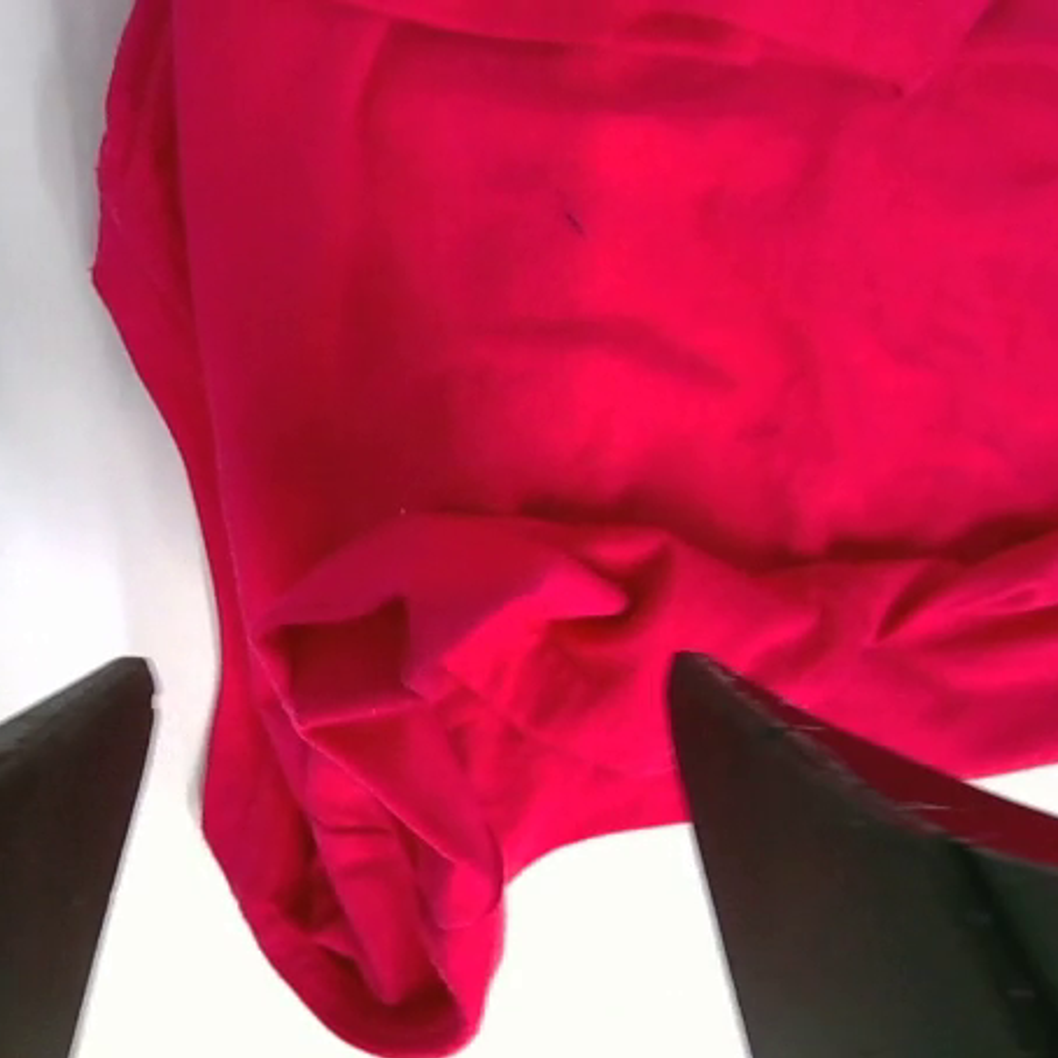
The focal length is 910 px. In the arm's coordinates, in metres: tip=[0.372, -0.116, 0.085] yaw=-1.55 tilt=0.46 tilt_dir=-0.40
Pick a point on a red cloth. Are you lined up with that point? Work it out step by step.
Red cloth: at (583, 339)
Where the gripper would land: (392, 634)
Offset right in the image ≈ 0.050 m
Offset up in the image ≈ 0.040 m
Image right, in the arm's axes = (cos(yaw), sin(yaw)) = (cos(-1.55), sin(-1.55)) = (0.021, -1.000)
Image up, in the arm's axes = (-sin(yaw), cos(yaw)) = (1.000, 0.021)
Move = offset right * image right + offset up * image up = 0.050 * (0.021, -1.000) + 0.040 * (1.000, 0.021) = (0.041, -0.049) m
Goal = tip + move = (0.372, -0.116) + (0.041, -0.049) = (0.413, -0.165) m
Distance to move = sqrt(0.041^2 + (-0.049)^2) = 0.064 m
Lined up (within 0.02 m)? 0.064 >= 0.02, so no
